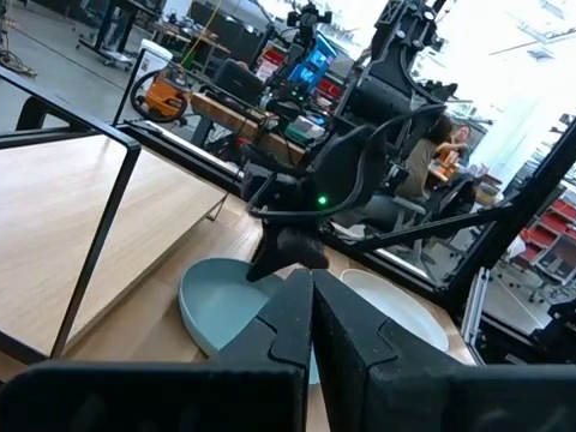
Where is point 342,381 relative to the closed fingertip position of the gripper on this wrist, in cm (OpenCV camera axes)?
(0.2, 1.1, -3.7)

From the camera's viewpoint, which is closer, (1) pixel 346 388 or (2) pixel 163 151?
(1) pixel 346 388

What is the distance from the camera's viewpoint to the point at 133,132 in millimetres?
758

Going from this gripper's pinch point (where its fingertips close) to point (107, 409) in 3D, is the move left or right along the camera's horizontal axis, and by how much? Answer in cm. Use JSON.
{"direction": "left", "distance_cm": 2.4}

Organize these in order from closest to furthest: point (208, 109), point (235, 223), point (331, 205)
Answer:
point (331, 205)
point (235, 223)
point (208, 109)

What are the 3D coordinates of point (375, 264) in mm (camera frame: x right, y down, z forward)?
(176, 99, 794)

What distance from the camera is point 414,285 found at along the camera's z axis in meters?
0.80

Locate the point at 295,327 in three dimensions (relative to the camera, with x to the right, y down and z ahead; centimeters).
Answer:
(0.1, 2.0, 7.0)

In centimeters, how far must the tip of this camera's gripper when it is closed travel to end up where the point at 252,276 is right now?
38.2

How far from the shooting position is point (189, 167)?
776mm

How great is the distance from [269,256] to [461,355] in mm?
391

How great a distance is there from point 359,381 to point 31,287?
271 mm

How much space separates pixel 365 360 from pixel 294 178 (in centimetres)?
36.6

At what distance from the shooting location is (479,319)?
732 mm

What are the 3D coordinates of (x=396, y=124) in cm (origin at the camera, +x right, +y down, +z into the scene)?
(11.5, -9.8, 41.6)

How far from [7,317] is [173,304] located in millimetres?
167

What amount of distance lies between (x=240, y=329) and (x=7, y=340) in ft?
0.71

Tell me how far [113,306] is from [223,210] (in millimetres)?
343

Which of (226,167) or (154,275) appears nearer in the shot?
(154,275)

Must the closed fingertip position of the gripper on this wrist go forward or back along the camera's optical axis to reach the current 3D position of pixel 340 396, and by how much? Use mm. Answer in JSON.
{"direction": "back", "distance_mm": 35}

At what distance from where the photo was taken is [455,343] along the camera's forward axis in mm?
664

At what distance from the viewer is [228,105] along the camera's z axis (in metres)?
1.98

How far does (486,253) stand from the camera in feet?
2.52

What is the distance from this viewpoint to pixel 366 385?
0.06 metres

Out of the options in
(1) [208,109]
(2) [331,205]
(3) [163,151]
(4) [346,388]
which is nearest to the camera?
(4) [346,388]

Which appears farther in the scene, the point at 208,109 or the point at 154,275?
the point at 208,109

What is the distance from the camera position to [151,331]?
338 millimetres
